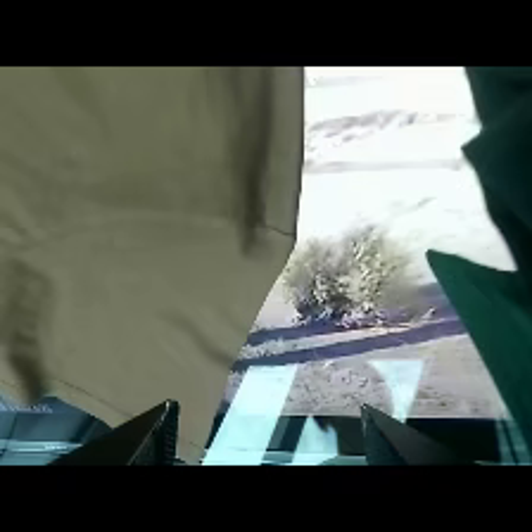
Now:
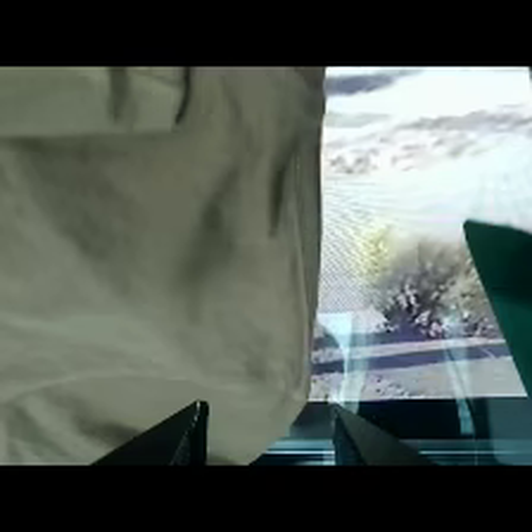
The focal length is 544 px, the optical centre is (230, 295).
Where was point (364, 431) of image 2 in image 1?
on the gripper
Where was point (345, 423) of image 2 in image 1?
on the gripper
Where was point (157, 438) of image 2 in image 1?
on the gripper
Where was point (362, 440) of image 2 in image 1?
on the gripper
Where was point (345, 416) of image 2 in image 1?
on the gripper
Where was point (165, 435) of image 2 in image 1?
on the gripper
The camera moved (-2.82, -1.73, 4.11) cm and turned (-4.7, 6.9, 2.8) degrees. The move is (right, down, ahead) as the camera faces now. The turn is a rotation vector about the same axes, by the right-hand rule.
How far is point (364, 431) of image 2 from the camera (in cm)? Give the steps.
Match in image 1: it moves with the camera, so can't triangulate
Depth: about 16.2 cm
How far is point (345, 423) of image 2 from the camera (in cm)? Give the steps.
Match in image 1: it moves with the camera, so can't triangulate
Depth: about 17.2 cm
